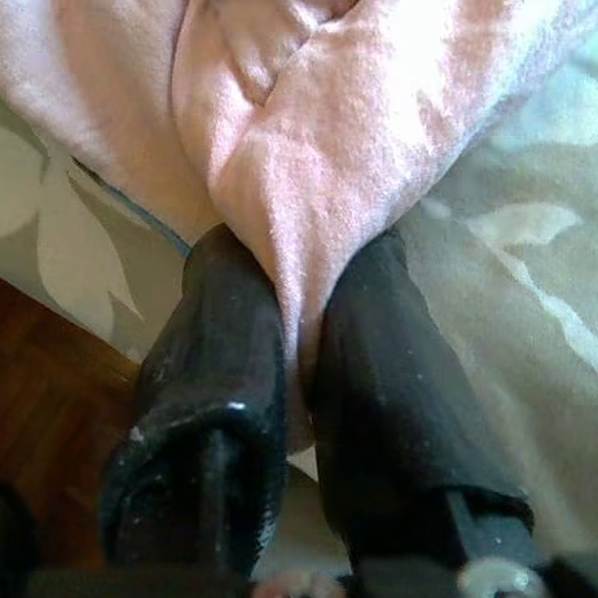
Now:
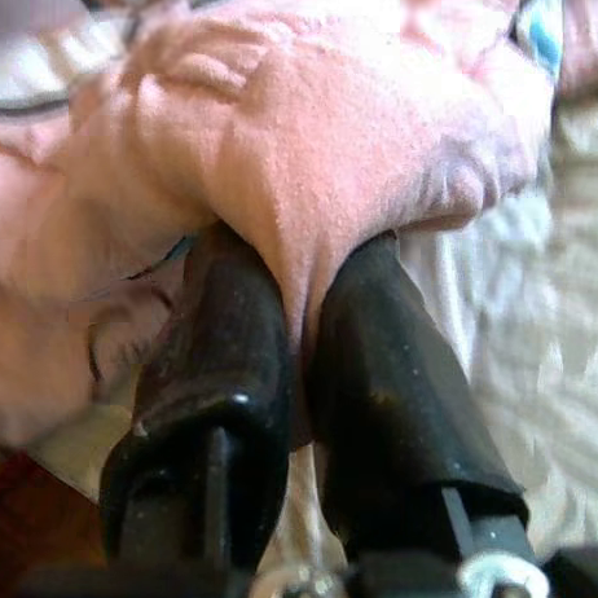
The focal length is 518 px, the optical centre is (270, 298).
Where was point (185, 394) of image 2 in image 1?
on the gripper
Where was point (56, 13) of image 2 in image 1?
out of view
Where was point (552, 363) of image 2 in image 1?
out of view
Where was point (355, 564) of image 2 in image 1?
on the gripper
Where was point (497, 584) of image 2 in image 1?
on the gripper
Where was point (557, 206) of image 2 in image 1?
out of view
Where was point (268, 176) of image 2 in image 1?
moved
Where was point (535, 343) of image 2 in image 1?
out of view
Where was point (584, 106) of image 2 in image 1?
out of view
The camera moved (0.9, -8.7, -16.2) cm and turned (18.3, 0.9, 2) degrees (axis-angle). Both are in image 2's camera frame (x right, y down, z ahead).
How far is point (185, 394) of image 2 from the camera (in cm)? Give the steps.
Match in image 1: it moves with the camera, so can't triangulate
Depth ≈ 7.5 cm
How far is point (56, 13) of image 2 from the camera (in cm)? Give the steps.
Match in image 1: out of view, so can't triangulate
Depth ≈ 30.9 cm
